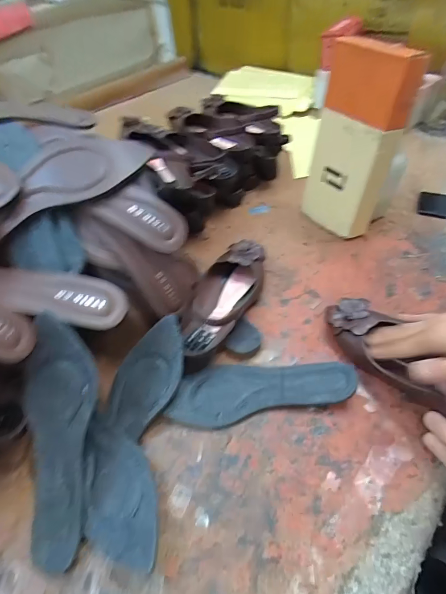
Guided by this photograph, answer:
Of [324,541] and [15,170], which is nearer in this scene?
[324,541]

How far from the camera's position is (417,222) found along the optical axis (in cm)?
64.5

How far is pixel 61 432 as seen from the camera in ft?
1.15

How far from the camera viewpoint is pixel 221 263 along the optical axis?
0.54m

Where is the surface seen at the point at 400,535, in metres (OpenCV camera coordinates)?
(0.169, 0.227, 0.322)

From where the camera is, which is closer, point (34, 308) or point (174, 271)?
point (34, 308)

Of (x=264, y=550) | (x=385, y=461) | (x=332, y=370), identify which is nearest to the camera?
(x=264, y=550)

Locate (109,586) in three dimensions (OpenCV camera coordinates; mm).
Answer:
(-105, 270, 315)

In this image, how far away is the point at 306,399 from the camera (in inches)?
15.97

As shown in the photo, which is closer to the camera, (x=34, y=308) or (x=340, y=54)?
(x=34, y=308)

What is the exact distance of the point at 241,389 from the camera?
425mm

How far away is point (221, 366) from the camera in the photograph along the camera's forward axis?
44.7 cm

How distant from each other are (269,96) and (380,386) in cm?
94.4

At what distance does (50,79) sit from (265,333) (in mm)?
1075

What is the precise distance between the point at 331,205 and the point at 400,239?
0.14 m

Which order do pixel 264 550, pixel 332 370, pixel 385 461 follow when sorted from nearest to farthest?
pixel 264 550 → pixel 385 461 → pixel 332 370

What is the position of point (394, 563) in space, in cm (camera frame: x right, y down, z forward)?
(15.8, 24.5, 31.0)

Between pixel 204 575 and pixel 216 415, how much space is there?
14.8 cm

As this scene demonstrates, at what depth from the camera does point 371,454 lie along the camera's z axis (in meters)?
0.37

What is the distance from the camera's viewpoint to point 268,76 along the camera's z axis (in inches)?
41.63

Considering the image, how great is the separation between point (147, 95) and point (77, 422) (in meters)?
1.26

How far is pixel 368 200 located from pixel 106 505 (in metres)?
0.57

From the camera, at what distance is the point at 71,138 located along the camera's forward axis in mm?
384
